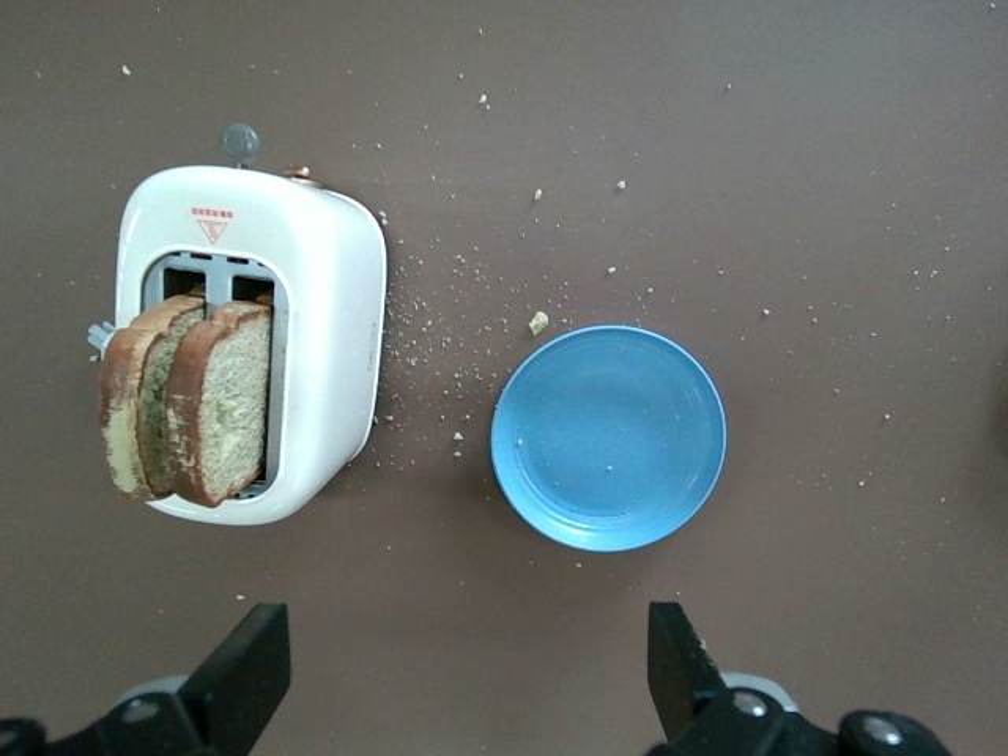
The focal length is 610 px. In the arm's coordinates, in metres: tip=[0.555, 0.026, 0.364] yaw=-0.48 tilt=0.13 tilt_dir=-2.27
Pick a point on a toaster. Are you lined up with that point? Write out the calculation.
Toaster: pixel (240, 232)
Where the gripper would land: (508, 366)
Gap right in the image ≈ -0.148 m
Gap up in the image ≈ 0.111 m
Image right, in the arm's axes = (cos(yaw), sin(yaw)) = (cos(-0.48), sin(-0.48)) = (0.887, -0.462)
Image up, in the arm's axes = (-sin(yaw), cos(yaw)) = (0.462, 0.887)
Move = gap right · image right + gap up · image up = -0.148 · (0.887, -0.462) + 0.111 · (0.462, 0.887) = (-0.080, 0.167) m
Target = tip + move = (0.555, 0.026) + (-0.080, 0.167) = (0.475, 0.193) m
Length of the move = √((-0.080)² + 0.167²) = 0.185 m
Lined up (within 0.02 m)? 0.185 ≥ 0.02, so no
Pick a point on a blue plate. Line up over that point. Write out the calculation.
Blue plate: pixel (607, 433)
Where the gripper would land: (508, 366)
Gap right in the image ≈ 0.083 m
Gap up in the image ≈ -0.060 m
Image right, in the arm's axes = (cos(yaw), sin(yaw)) = (cos(-0.48), sin(-0.48)) = (0.887, -0.462)
Image up, in the arm's axes = (-sin(yaw), cos(yaw)) = (0.462, 0.887)
Move = gap right · image right + gap up · image up = 0.083 · (0.887, -0.462) + (-0.060) · (0.462, 0.887) = (0.046, -0.092) m
Target = tip + move = (0.555, 0.026) + (0.046, -0.092) = (0.601, -0.066) m
Length of the move = √(0.046² + (-0.092)²) = 0.103 m
Already lined up (within 0.02 m)? 0.103 ≥ 0.02, so no
